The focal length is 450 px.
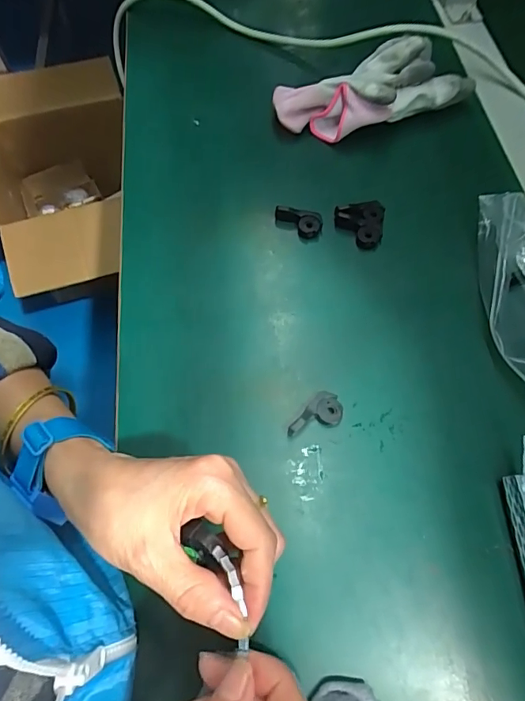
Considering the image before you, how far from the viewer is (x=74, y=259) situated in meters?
0.970

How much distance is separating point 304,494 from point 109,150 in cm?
118.0

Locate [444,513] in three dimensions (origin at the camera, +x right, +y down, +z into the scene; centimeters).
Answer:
(12.9, 11.6, 31.7)

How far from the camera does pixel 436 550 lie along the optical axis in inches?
12.15

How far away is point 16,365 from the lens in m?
0.278

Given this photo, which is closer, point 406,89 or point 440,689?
point 440,689

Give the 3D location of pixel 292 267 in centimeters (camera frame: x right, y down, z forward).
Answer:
(2.7, -7.5, 40.8)

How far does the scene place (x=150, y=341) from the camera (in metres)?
0.401

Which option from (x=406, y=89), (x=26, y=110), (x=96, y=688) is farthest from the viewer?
(x=26, y=110)

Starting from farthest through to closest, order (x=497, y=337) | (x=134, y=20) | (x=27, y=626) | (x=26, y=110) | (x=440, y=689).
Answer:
(x=26, y=110) → (x=134, y=20) → (x=497, y=337) → (x=440, y=689) → (x=27, y=626)

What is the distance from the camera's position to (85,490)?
0.210 metres

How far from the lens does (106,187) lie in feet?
4.404

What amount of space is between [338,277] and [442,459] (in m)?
0.174

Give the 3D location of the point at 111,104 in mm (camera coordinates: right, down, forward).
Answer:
(-391, -633, 1153)

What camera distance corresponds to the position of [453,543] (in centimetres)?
30.9

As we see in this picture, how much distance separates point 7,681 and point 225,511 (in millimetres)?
105

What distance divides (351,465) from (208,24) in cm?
62.6

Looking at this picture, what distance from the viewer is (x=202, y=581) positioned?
0.190 m

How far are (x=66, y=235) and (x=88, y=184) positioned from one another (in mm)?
433

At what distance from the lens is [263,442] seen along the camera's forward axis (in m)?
0.347

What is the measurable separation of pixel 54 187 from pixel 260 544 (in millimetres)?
1371

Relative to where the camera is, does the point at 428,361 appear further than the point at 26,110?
No

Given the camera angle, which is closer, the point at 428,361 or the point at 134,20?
the point at 428,361
